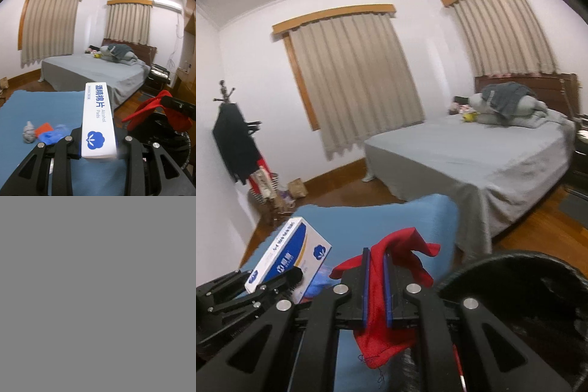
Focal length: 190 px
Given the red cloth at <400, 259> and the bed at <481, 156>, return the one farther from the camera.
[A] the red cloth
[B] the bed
B
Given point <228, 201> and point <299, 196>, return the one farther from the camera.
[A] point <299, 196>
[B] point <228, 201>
A
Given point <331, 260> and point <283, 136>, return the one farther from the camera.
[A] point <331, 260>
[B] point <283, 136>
B
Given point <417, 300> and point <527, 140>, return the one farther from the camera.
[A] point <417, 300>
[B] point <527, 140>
B
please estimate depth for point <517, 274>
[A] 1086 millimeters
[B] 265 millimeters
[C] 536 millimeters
B
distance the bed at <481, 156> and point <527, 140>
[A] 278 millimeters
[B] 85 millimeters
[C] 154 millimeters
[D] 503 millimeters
D
